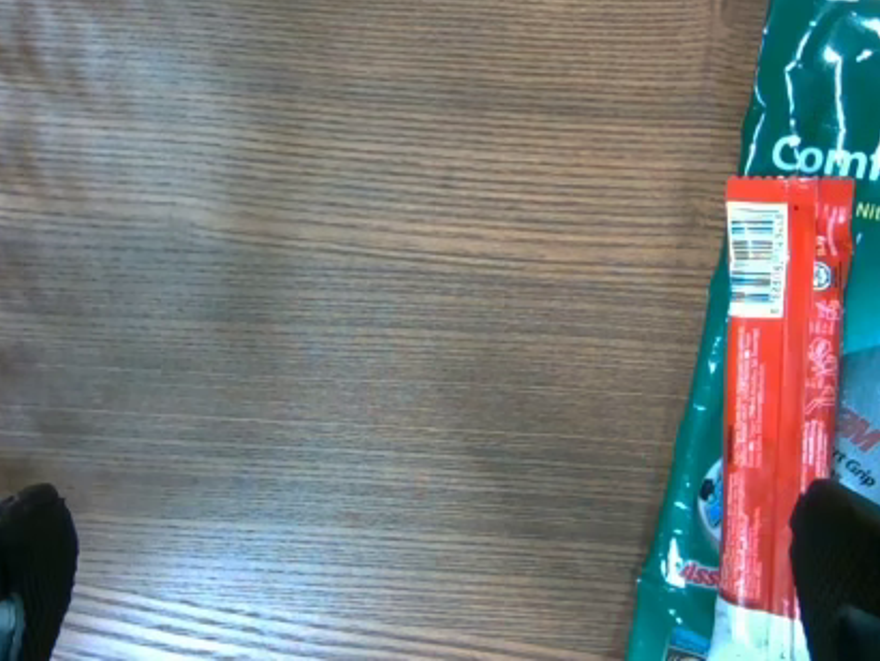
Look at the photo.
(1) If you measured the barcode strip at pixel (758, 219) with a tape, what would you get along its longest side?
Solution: 31 millimeters
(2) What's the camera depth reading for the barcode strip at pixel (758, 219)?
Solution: 193 millimeters
